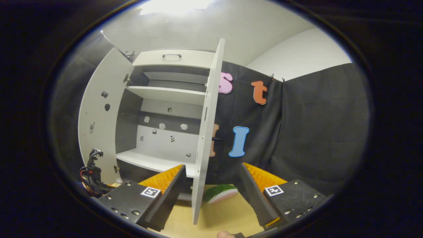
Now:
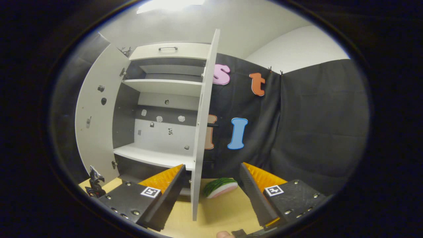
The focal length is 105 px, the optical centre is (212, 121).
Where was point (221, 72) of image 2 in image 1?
[223, 80]
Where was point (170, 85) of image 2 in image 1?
[174, 94]
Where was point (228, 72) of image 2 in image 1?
[230, 81]
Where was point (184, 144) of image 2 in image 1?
[186, 151]
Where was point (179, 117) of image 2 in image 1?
[181, 125]
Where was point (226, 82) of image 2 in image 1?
[229, 90]
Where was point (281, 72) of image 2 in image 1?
[282, 80]
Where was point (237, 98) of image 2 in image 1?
[239, 106]
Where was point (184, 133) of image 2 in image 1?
[186, 141]
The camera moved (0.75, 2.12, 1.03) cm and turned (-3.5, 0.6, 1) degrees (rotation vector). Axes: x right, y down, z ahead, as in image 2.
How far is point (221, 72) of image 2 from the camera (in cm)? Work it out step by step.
Same point in image 1: (223, 80)
Lens distortion: too large to triangulate
Depth ≈ 75.5 cm
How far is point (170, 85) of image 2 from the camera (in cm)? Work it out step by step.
Same point in image 1: (174, 94)
Lens distortion: too large to triangulate
Depth ≈ 47.0 cm
